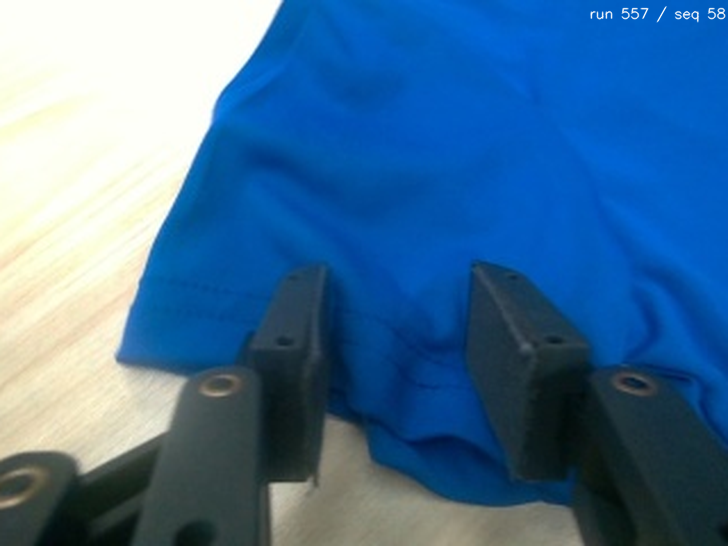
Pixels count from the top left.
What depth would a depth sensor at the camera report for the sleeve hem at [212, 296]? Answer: Roughly 10.1 centimeters.
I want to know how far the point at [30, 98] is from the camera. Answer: Roughly 14.5 centimeters.
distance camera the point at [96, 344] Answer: Roughly 11.4 centimeters.
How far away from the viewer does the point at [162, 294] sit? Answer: Roughly 10.0 centimeters.
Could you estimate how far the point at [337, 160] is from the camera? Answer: Roughly 12.0 centimeters.
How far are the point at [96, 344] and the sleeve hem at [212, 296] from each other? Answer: Roughly 3.6 centimeters.
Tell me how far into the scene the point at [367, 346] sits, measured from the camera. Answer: Roughly 9.7 centimeters.
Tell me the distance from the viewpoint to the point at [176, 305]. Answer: Roughly 9.9 centimeters.
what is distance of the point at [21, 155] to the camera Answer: Roughly 13.6 centimeters.
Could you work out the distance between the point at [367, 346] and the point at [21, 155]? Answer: Roughly 11.5 centimeters.
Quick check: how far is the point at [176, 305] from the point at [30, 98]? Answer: Roughly 9.7 centimeters.
